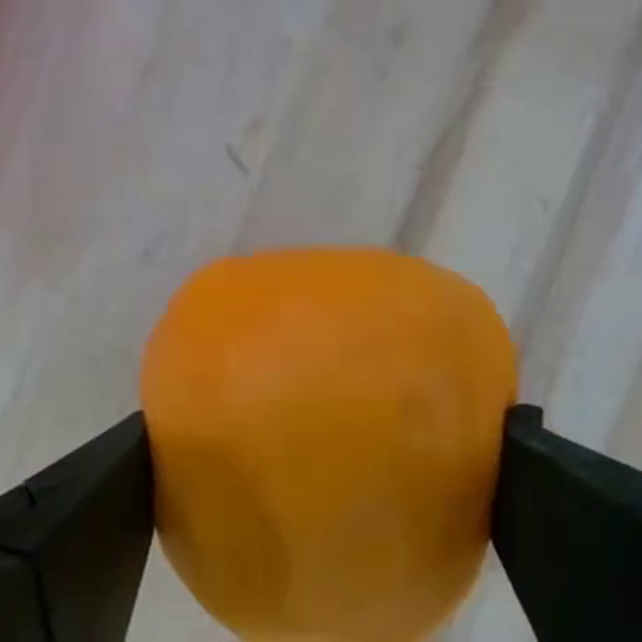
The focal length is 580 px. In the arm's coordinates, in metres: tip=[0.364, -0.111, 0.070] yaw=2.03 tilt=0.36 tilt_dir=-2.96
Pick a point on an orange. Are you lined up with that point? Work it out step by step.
Orange: at (330, 428)
Where the gripper would land: (311, 428)
Error right in the image ≈ -0.001 m
Error up in the image ≈ 0.004 m
Image right, in the arm's axes = (cos(yaw), sin(yaw)) = (cos(2.03), sin(2.03)) = (-0.443, 0.896)
Image up, in the arm's axes = (-sin(yaw), cos(yaw)) = (-0.896, -0.443)
Move = error right × image right + error up × image up = -0.001 × (-0.443, 0.896) + 0.004 × (-0.896, -0.443) = (-0.003, -0.003) m
New position = tip + move = (0.364, -0.111) + (-0.003, -0.003) = (0.361, -0.114) m
Length of the move = √((-0.003)² + (-0.003)²) = 0.004 m
Lined up (within 0.02 m)? 0.004 < 0.02, so yes
